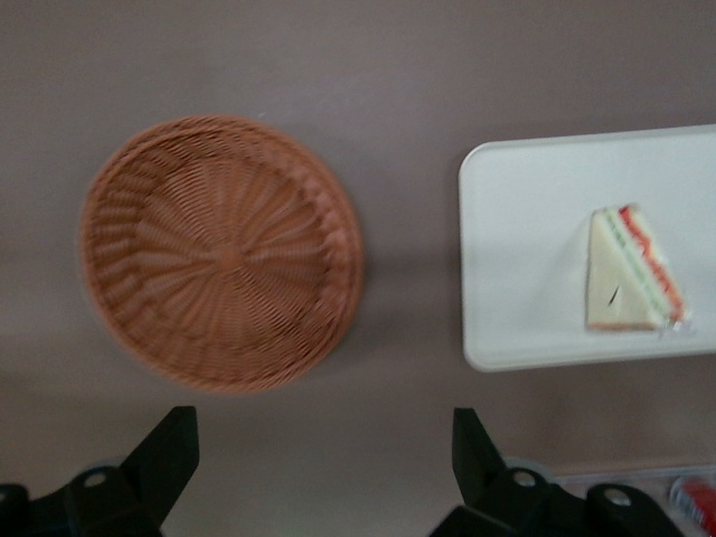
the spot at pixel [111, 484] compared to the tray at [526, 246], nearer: the spot at pixel [111, 484]
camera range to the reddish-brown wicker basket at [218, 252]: 48.7 centimetres
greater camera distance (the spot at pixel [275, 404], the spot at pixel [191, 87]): the spot at pixel [275, 404]
